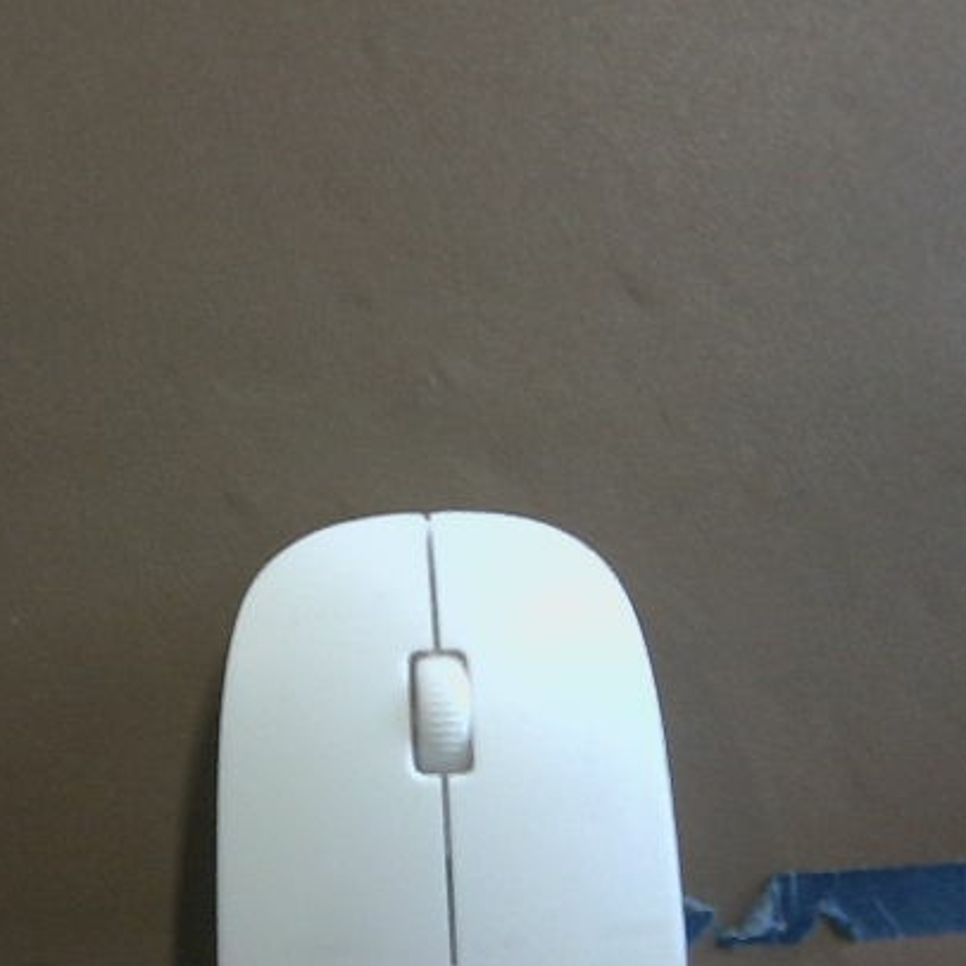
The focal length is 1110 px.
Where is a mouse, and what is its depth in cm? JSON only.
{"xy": [453, 888], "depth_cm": 13.1}
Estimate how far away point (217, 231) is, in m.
0.166
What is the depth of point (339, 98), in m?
0.168
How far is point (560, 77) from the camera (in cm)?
16.8
